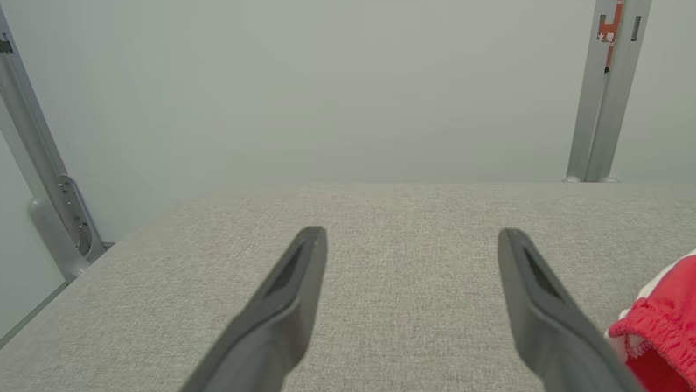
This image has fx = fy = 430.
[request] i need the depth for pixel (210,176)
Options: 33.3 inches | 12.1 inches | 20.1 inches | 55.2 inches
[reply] 33.3 inches
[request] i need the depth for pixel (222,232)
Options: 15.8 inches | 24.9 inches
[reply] 15.8 inches
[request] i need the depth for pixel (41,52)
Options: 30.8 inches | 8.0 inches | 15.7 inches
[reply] 30.8 inches
